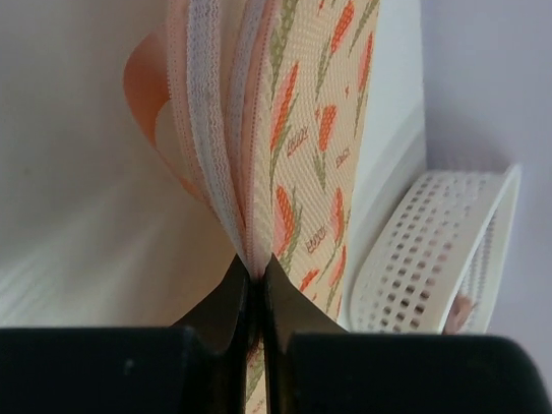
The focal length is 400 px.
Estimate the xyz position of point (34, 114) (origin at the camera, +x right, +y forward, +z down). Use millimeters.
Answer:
(-78, 126, -30)

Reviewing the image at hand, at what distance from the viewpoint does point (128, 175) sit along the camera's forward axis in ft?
0.518

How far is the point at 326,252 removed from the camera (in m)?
0.216

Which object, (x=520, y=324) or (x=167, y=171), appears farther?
(x=520, y=324)

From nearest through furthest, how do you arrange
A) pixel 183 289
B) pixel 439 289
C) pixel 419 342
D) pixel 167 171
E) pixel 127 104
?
pixel 419 342, pixel 127 104, pixel 167 171, pixel 183 289, pixel 439 289

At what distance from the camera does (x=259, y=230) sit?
121 millimetres

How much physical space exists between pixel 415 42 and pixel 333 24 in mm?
201

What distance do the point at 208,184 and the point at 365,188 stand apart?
0.242 metres

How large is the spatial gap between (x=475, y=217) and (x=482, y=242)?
18.8cm

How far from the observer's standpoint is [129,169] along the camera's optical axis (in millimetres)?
158

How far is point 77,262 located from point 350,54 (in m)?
0.159

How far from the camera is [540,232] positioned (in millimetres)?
448

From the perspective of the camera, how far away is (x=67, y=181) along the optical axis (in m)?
0.140

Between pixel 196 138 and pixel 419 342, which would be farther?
pixel 196 138

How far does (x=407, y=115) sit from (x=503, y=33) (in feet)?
0.308

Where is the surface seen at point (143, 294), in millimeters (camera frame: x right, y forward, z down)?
(-60, 179, 40)

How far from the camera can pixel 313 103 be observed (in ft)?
0.572

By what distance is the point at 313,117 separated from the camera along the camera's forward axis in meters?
0.177

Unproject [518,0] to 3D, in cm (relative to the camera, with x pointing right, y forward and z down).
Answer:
(17.9, 30.0, -15.2)

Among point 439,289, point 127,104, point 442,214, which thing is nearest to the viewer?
point 127,104

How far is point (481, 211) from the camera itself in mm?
334

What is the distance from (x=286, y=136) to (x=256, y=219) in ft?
0.168

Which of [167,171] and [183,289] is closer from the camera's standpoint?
[167,171]
